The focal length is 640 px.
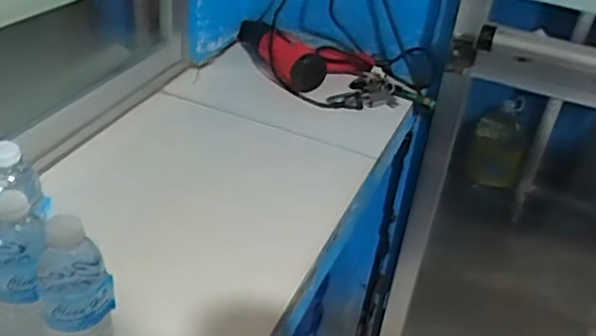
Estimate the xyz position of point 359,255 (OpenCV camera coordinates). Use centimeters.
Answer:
(14.7, 20.9, 152.9)

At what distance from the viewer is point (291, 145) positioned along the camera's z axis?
108.2 cm

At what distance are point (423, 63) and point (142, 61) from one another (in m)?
0.54

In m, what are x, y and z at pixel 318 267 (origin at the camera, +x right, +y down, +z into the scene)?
(0.028, 0.139, 0.889)

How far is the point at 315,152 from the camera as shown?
108.3cm

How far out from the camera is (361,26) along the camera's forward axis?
1.22m

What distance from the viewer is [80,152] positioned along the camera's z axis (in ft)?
3.61

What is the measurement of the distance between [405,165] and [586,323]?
107.9 centimetres

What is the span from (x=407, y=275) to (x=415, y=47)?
2.007ft

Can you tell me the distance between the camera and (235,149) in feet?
3.62

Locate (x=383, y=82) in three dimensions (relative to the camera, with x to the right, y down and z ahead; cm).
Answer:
(16.1, -16.0, 120.0)

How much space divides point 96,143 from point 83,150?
0.92 inches

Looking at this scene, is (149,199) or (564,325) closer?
(149,199)

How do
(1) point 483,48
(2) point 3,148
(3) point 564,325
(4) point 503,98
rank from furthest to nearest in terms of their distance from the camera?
(4) point 503,98
(3) point 564,325
(1) point 483,48
(2) point 3,148

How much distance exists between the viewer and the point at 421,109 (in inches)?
47.66

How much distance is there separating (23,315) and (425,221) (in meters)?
1.03

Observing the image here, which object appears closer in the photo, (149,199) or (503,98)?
(149,199)

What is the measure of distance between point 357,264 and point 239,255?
458mm

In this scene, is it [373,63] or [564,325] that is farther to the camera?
[564,325]

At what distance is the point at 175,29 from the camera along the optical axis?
117.6 centimetres

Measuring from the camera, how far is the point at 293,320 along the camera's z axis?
75.4 centimetres

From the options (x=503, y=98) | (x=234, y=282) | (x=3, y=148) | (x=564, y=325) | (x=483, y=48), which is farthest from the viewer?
(x=503, y=98)

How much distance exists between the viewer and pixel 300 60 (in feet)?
3.82
